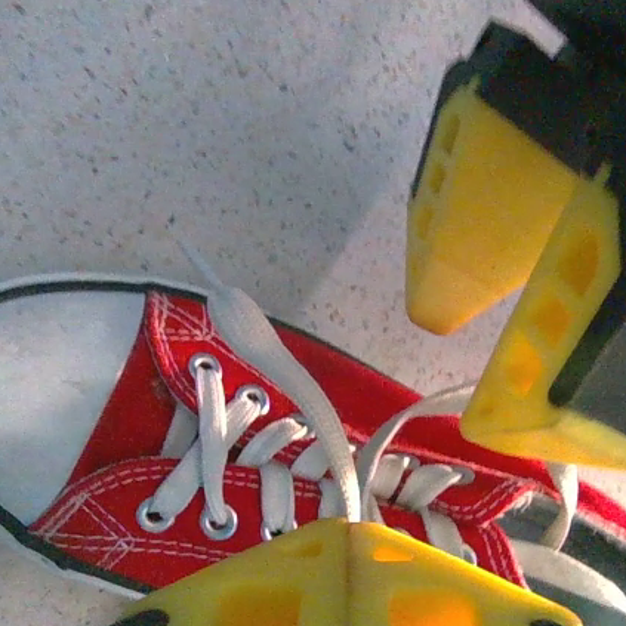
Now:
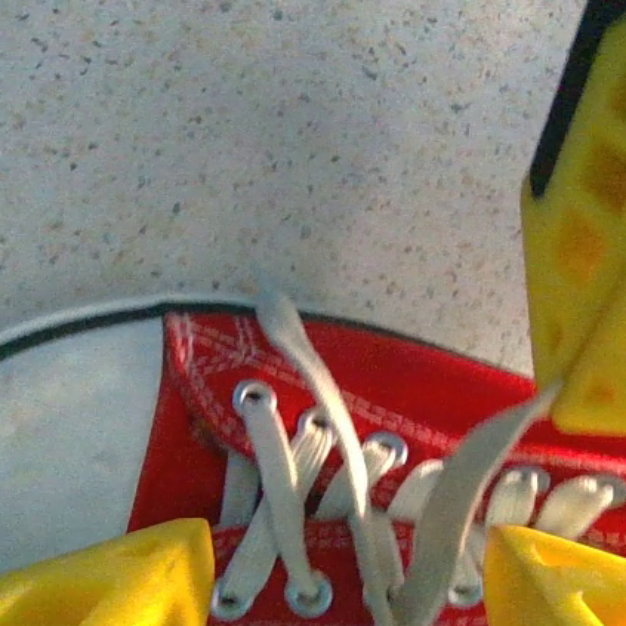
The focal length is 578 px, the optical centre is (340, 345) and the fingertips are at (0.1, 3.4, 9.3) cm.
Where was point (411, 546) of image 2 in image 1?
[304, 497]
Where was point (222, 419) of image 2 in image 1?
[178, 377]
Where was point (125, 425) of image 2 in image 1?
[103, 365]
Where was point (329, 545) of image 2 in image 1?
[241, 486]
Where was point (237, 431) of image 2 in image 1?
[188, 388]
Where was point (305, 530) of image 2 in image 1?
[225, 472]
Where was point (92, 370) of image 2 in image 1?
[84, 320]
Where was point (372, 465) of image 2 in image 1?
[286, 432]
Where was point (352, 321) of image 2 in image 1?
[297, 330]
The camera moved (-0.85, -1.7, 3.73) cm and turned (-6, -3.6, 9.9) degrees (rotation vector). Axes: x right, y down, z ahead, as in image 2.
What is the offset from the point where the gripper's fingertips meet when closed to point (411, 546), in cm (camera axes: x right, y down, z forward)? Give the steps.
In image 1: (304, 497)
Lens distortion: small
With the camera's turn undone = (304, 497) rotated by (6, 3.6, -9.9) degrees = (362, 435)
Disparity in y = 435 - 546 = -111 px
Pixels from centre = 435 - 345 = 90 px
Depth = (focal length * move down - pixels from centre * move ahead) / disparity = (578 * (-1.7) - 90 * 3.73) / (-111) = (-982.6 - 335.7) / (-111) = -1318.3 / (-111) = 11.9 cm
Right of the camera = (x - centre x) * depth / focal length = (411 - 340) * 11.9 / 578 = 1.5 cm
Down from the camera = (y - centre y) * depth / focal length = (546 - 345) * 11.9 / 578 = 4.1 cm
Offset = (right, down, depth) - fingertips = (1.5, 4.1, 11.9) - (0.1, 3.4, 9.3) = (1.4, 0.7, 2.6) cm
Would closing now pinch that exact spot? no
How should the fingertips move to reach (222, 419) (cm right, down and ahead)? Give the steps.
In image 1: (178, 377)
Lens distortion: small
With the camera's turn undone = (178, 377) rotated by (6, 3.6, -9.9) degrees = (219, 340)
Disparity in y = 340 - 419 = -79 px
Pixels from centre = 340 - 345 = -5 px
Depth = (focal length * move down - pixels from centre * move ahead) / disparity = (578 * (-1.7) - (-5) * 3.73) / (-79) = (-982.6 - (-18.65)) / (-79) = -963.95 / (-79) = 12.2 cm
Right of the camera = (x - centre x) * depth / focal length = (222 - 340) * 12.2 / 578 = -2.5 cm
Down from the camera = (y - centre y) * depth / focal length = (419 - 345) * 12.2 / 578 = 1.6 cm
Offset = (right, down, depth) - fingertips = (-2.5, 1.6, 12.2) - (0.1, 3.4, 9.3) = (-2.6, -1.8, 2.9) cm
Would closing now pinch that exact spot? no
